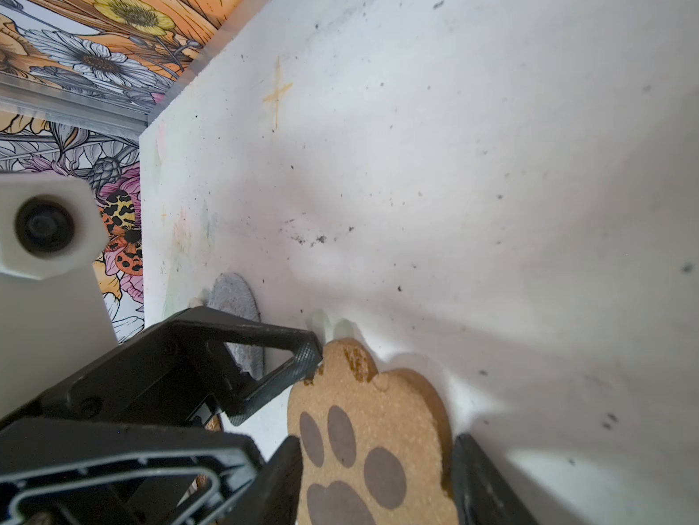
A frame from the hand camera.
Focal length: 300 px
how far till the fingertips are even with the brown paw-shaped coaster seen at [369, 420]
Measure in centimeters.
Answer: 2.1cm.
